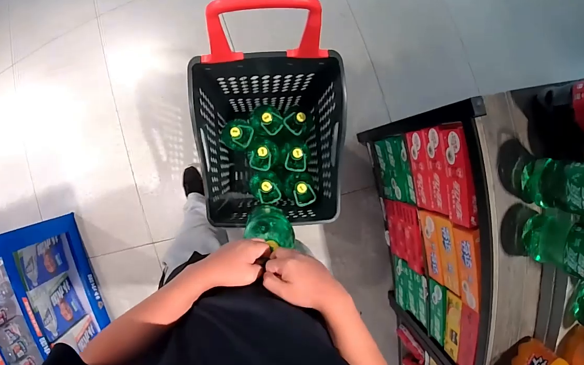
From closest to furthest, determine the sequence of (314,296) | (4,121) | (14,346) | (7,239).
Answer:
(314,296) < (14,346) < (7,239) < (4,121)

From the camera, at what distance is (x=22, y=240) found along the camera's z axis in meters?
0.897

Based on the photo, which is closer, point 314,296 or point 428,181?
point 314,296

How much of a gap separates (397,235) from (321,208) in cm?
41.3

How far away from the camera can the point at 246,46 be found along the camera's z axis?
4.181 feet

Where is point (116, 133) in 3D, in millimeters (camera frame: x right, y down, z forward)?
(-786, -238, 1291)

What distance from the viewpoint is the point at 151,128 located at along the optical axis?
4.315 feet

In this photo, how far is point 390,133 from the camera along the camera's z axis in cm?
108.1

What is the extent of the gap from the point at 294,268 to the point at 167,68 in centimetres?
122.6

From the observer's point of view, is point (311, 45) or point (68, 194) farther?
point (68, 194)

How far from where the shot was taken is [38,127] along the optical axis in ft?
4.016

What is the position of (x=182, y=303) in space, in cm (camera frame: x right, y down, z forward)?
(-15.0, 17.3, 41.5)

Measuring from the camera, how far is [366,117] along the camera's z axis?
142.9cm

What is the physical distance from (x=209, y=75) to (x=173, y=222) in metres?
0.745

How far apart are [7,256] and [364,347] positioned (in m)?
1.154

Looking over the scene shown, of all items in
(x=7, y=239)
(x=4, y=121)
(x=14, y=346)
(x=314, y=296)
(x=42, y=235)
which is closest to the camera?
(x=314, y=296)

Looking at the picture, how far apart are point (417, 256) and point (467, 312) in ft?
0.936

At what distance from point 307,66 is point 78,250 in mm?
1288

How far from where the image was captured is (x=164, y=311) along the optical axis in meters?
0.397

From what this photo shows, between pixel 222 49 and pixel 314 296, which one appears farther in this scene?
pixel 222 49

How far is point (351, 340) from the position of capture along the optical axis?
40.1cm

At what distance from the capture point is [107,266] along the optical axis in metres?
1.300

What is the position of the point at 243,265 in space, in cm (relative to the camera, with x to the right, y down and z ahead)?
(-7.1, 12.5, 47.1)
